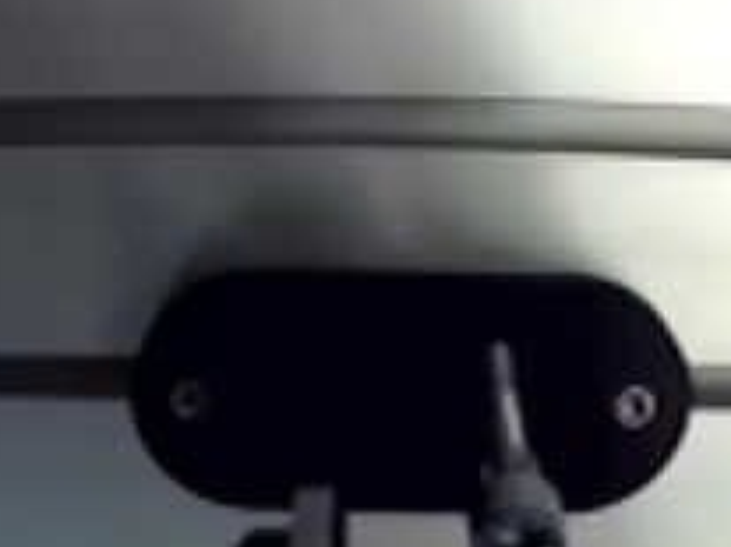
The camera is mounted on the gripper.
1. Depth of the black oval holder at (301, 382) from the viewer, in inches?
about 9.6 inches
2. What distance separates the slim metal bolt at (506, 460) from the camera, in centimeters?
about 21.9 centimeters
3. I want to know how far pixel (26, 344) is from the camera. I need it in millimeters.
about 254 millimeters
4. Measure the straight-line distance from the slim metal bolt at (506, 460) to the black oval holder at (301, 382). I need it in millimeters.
about 43 millimeters
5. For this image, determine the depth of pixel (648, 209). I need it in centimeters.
about 24.7 centimeters
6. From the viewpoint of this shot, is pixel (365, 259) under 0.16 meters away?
no
